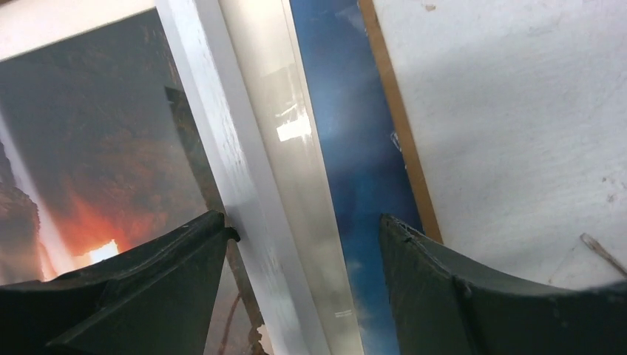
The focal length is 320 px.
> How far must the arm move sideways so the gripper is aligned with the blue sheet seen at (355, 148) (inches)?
right 1.0 inches
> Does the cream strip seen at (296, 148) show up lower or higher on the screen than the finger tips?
higher
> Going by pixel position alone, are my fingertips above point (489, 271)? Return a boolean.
true
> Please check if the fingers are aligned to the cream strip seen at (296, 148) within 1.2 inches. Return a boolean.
true
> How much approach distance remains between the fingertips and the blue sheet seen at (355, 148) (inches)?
1.0 inches
